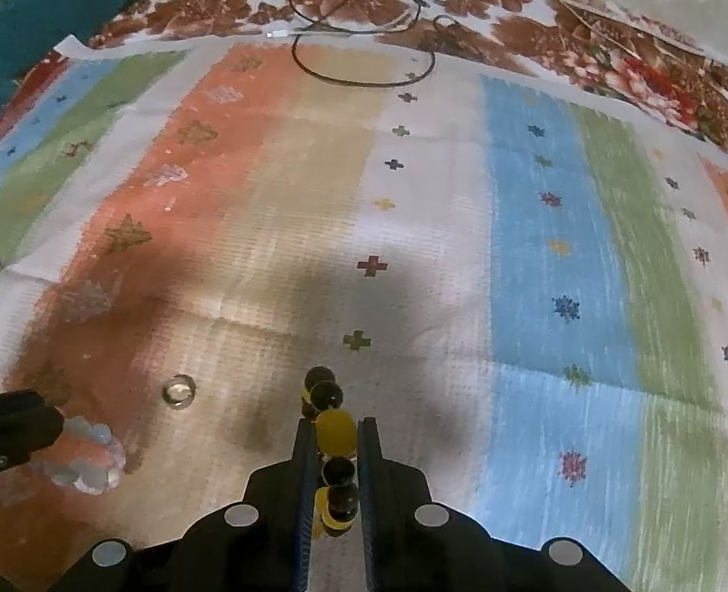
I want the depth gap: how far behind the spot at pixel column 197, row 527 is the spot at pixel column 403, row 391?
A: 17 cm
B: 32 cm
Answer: A
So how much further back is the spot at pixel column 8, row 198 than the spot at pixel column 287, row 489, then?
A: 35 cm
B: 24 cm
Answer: B
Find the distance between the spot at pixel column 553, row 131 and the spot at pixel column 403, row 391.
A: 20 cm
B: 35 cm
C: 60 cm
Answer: B
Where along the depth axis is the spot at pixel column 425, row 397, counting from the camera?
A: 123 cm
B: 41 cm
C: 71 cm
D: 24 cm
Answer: D
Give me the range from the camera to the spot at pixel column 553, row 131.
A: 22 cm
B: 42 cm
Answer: B
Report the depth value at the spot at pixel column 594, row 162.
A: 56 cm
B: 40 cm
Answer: B
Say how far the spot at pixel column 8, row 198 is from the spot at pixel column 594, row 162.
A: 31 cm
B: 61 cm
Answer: B
